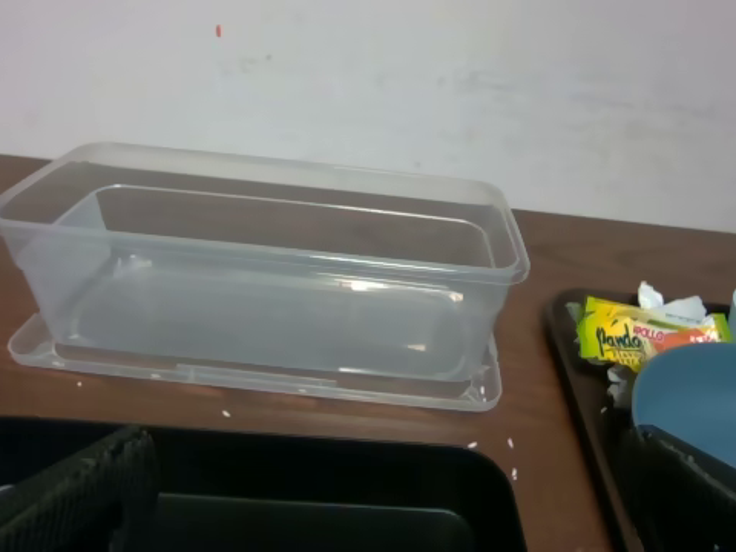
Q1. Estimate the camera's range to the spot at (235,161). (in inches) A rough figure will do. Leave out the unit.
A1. 15

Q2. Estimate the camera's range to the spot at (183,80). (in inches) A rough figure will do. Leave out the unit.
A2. 22

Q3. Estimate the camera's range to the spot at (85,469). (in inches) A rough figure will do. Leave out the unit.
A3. 3

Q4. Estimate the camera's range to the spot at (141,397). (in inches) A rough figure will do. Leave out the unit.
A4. 12

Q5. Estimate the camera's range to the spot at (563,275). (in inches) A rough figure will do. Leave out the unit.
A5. 19

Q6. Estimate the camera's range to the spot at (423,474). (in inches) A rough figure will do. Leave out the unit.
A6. 10

